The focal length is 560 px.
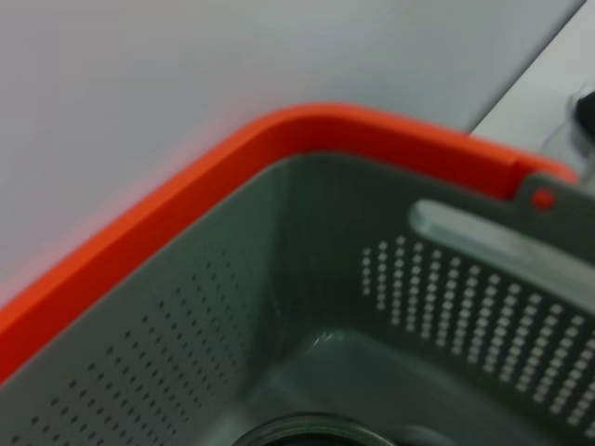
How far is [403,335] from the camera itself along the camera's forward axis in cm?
36.4

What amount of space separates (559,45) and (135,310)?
516 millimetres

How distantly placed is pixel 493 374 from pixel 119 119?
250 millimetres

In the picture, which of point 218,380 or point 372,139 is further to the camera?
point 218,380

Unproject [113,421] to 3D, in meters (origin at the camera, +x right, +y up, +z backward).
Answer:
(-0.088, -0.097, -0.283)

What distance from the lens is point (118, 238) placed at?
232 mm

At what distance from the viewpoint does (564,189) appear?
0.219 m

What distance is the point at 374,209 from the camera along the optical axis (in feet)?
0.966

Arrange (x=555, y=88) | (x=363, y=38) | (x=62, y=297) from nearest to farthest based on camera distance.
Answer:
(x=62, y=297) → (x=363, y=38) → (x=555, y=88)

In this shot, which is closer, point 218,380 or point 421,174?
point 421,174

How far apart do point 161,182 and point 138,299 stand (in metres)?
0.054

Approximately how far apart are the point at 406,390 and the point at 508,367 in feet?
0.230

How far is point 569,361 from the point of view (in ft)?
0.923

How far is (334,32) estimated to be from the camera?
0.300m

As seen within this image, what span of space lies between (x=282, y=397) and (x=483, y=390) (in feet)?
0.417

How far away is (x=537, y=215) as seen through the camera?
9.21 inches

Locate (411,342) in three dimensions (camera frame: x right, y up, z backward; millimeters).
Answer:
(77, -74, -364)

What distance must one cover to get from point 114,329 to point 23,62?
12.1 cm

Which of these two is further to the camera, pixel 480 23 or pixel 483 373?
pixel 480 23

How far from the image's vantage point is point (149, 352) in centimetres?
27.9

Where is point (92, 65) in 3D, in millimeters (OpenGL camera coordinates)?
(-70, 57, -201)

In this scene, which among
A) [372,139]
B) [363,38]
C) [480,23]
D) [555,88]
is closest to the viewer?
[372,139]

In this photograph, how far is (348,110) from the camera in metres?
0.269
